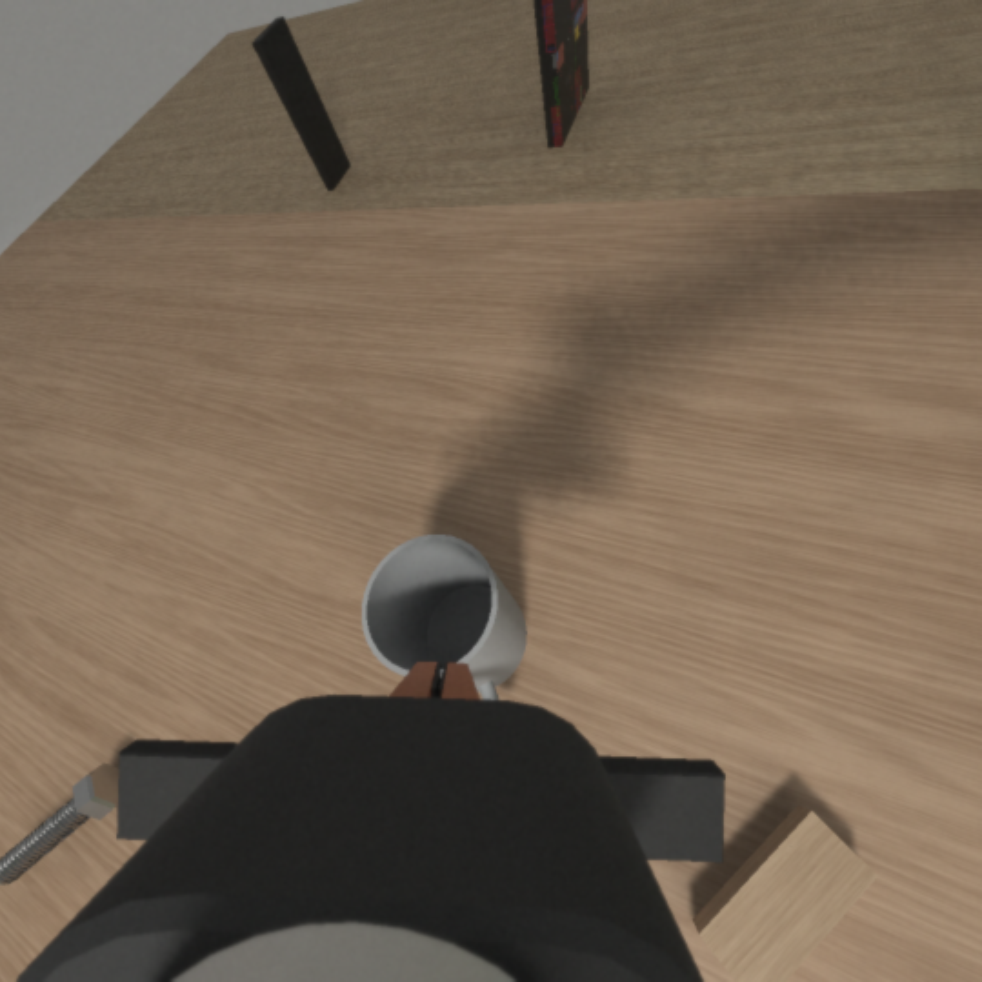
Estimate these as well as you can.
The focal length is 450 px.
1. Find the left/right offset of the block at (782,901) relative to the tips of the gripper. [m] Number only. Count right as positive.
+0.160
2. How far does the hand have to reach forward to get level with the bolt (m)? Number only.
0.156
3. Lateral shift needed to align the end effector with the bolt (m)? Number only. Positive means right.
-0.282
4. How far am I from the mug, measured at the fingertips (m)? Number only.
0.179
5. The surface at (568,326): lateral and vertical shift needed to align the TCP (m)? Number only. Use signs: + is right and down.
[+0.102, -0.229]
